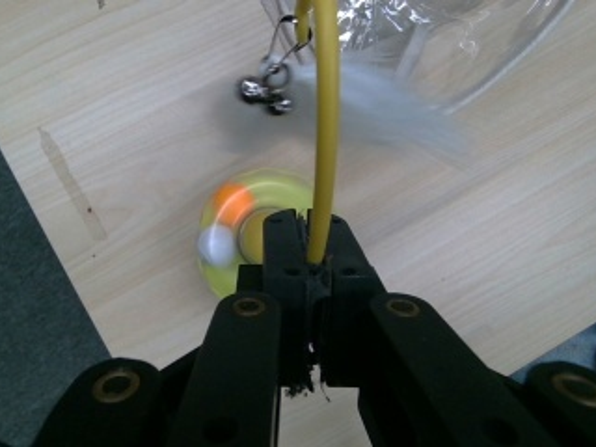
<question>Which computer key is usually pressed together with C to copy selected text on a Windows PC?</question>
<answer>The Ctrl key</answer>
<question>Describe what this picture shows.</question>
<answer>A black gripper holds a yellow rod above a light wood-grain tabletop, with what looks like a feathery toy with bells and a round green toy beneath it.</answer>
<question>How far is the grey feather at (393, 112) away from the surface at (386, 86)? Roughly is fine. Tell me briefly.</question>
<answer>The grey feather at (393, 112) and the surface at (386, 86) are 2 centimetres apart.</answer>
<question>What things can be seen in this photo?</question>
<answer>A black gripper, a yellow rod, small silver bells, a blurry pale feather, a round green object with an orange and a white ball, and some clear plastic on a light wooden surface.</answer>
